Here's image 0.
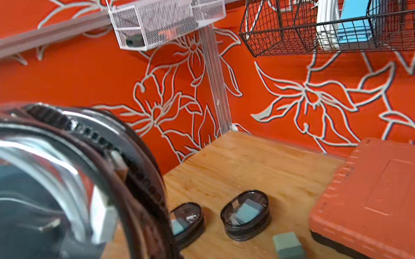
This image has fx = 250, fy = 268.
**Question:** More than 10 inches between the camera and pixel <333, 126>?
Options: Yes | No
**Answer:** Yes

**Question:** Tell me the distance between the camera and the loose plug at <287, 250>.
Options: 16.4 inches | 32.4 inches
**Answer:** 16.4 inches

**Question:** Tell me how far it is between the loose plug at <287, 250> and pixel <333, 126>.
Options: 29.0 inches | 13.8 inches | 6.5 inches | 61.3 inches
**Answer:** 13.8 inches

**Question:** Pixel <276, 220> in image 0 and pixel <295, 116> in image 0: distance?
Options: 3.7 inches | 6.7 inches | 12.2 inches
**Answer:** 12.2 inches

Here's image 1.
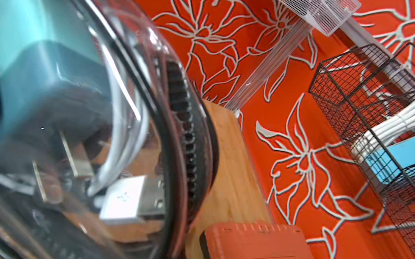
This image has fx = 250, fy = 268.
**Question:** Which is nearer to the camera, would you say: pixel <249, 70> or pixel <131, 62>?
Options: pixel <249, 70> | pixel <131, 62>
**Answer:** pixel <131, 62>

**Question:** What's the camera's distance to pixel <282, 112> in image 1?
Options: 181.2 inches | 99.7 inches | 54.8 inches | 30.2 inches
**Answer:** 30.2 inches

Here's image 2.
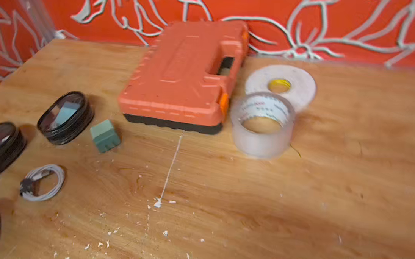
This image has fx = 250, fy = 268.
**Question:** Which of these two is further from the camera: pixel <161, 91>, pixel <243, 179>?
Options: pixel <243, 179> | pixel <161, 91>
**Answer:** pixel <161, 91>

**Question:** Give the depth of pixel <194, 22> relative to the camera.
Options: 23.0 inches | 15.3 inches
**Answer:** 23.0 inches

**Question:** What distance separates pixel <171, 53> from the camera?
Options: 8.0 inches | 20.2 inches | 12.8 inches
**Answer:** 20.2 inches

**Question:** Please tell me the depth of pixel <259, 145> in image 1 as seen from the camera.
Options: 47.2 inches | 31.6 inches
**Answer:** 31.6 inches

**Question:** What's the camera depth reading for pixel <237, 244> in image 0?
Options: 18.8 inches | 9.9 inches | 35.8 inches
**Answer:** 18.8 inches

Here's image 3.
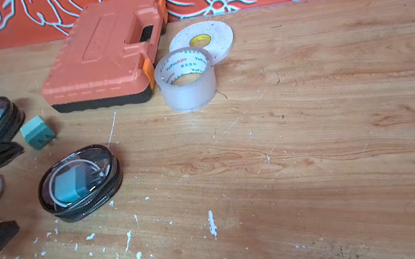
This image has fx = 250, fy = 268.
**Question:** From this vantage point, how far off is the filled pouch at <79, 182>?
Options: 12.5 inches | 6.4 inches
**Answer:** 12.5 inches

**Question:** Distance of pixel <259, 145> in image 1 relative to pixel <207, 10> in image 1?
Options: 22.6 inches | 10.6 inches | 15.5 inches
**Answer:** 15.5 inches

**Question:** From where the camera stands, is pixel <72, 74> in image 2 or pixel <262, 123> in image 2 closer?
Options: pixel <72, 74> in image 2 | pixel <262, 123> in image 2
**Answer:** pixel <262, 123> in image 2

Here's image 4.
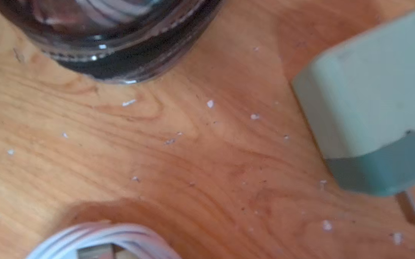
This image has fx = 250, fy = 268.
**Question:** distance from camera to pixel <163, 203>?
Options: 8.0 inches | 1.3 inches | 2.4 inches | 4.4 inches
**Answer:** 4.4 inches

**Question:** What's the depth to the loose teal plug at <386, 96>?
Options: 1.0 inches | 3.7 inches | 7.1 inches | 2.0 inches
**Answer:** 3.7 inches

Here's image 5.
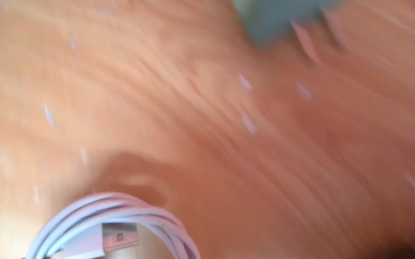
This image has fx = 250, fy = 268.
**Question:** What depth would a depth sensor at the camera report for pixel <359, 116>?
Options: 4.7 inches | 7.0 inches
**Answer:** 4.7 inches

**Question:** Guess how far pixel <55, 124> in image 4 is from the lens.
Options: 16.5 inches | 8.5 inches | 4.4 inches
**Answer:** 4.4 inches

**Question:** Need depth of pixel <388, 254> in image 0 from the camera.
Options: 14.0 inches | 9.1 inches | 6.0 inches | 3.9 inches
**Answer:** 14.0 inches

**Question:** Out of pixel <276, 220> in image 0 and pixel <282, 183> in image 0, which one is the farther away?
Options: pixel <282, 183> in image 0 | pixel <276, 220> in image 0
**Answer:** pixel <282, 183> in image 0

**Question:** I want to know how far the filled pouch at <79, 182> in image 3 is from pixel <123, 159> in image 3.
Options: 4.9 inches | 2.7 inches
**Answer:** 2.7 inches

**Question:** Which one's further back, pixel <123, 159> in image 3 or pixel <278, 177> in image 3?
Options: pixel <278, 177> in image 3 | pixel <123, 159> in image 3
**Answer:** pixel <123, 159> in image 3

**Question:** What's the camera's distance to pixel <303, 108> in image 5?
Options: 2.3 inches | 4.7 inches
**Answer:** 4.7 inches

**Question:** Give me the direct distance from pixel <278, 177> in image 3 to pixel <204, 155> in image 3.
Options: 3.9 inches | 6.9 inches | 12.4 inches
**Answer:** 3.9 inches

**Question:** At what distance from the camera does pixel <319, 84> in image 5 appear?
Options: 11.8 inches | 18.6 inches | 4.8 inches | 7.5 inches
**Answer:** 4.8 inches

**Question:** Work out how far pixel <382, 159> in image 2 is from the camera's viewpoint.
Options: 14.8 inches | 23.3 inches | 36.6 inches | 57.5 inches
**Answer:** 14.8 inches

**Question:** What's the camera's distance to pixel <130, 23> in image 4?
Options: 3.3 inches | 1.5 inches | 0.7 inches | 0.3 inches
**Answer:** 3.3 inches

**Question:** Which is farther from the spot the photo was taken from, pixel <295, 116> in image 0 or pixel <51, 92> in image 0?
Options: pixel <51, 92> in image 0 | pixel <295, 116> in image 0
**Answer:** pixel <295, 116> in image 0

